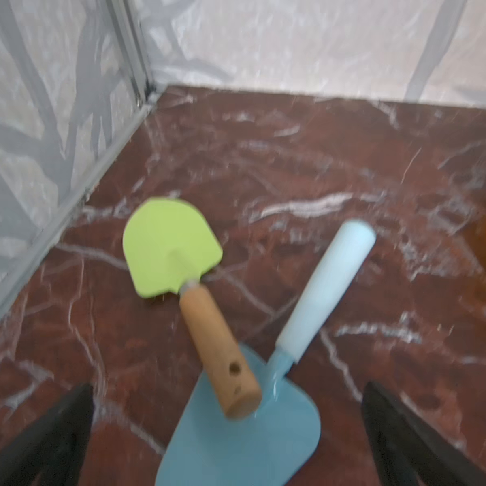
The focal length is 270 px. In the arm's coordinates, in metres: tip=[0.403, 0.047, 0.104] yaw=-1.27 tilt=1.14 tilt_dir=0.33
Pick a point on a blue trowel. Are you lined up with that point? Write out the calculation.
Blue trowel: pixel (244, 442)
Going straight down, the gripper lands at: (233, 418)
Offset right in the picture ~ 0.005 m
Offset up in the picture ~ -0.008 m
Picture right, in the arm's axes = (cos(yaw), sin(yaw)) = (cos(-1.27), sin(-1.27)) = (0.296, -0.955)
Picture up, in the arm's axes = (-sin(yaw), cos(yaw)) = (0.955, 0.296)
Move = offset right * picture right + offset up * picture up = 0.005 * (0.296, -0.955) + (-0.008) * (0.955, 0.296) = (-0.006, -0.007) m
New position = tip + move = (0.403, 0.047) + (-0.006, -0.007) = (0.397, 0.040) m
Distance to move = sqrt((-0.006)**2 + (-0.007)**2) = 0.009 m
Lined up (within 0.02 m)? 0.009 < 0.02, so yes
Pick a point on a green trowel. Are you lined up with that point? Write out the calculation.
Green trowel: pixel (172, 246)
Going straight down, the gripper lands at: (233, 418)
Offset right in the picture ~ -0.049 m
Offset up in the picture ~ 0.120 m
Picture right, in the arm's axes = (cos(yaw), sin(yaw)) = (cos(-1.27), sin(-1.27)) = (0.296, -0.955)
Picture up, in the arm's axes = (-sin(yaw), cos(yaw)) = (0.955, 0.296)
Move = offset right * picture right + offset up * picture up = -0.049 * (0.296, -0.955) + 0.120 * (0.955, 0.296) = (0.100, 0.082) m
New position = tip + move = (0.403, 0.047) + (0.100, 0.082) = (0.503, 0.129) m
Distance to move = sqrt(0.100**2 + 0.082**2) = 0.129 m
Lined up (within 0.02 m)? 0.129 >= 0.02, so no
